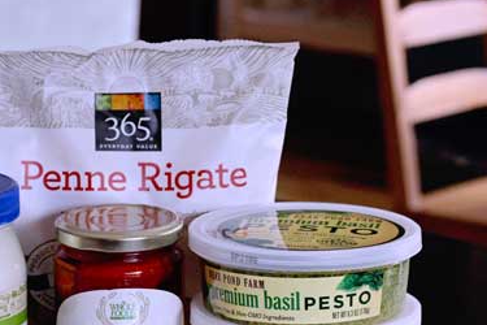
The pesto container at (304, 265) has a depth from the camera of 37.8 inches.
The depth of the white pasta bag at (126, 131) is 41.6 inches.
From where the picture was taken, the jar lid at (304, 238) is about 39.4 inches away.
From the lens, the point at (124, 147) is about 41.7 inches away.
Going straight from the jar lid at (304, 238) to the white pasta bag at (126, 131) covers 5.0 inches.
